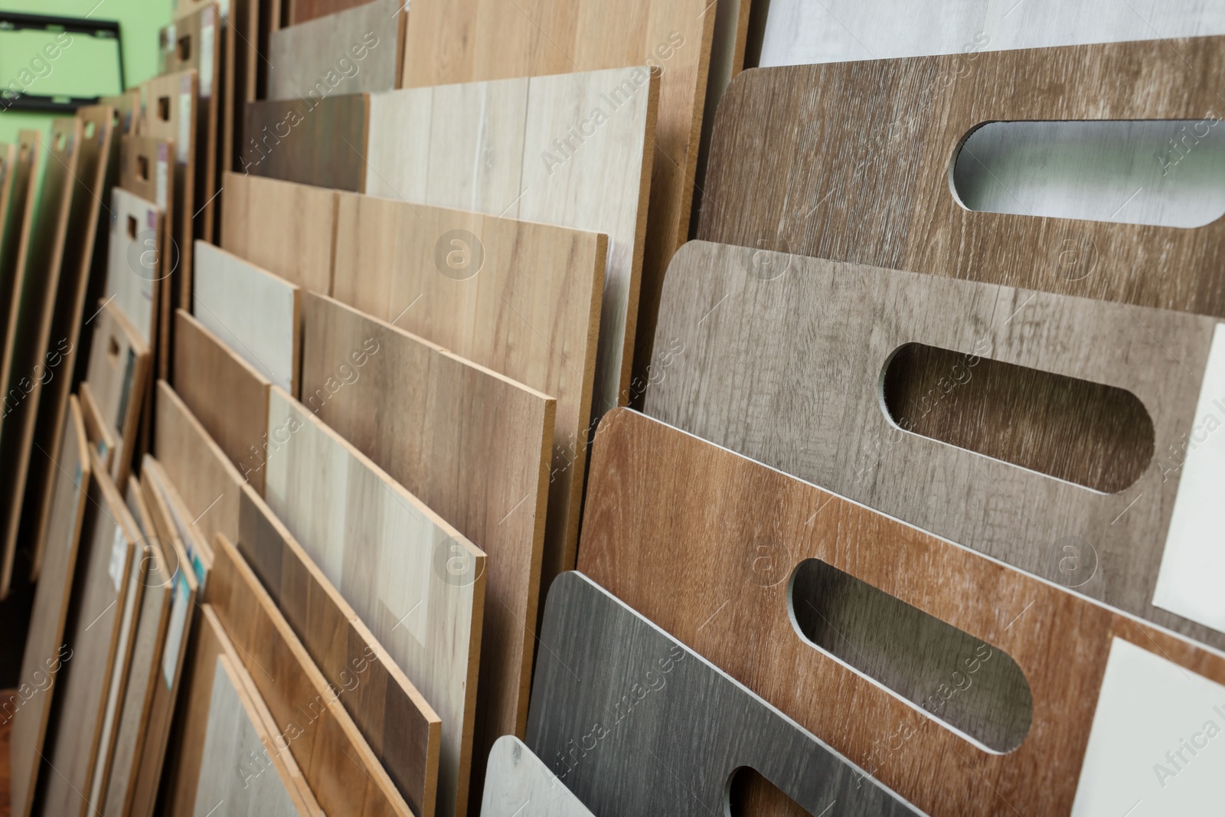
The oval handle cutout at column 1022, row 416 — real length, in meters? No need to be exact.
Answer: 0.11 m
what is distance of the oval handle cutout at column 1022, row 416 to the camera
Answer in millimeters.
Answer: 459 mm
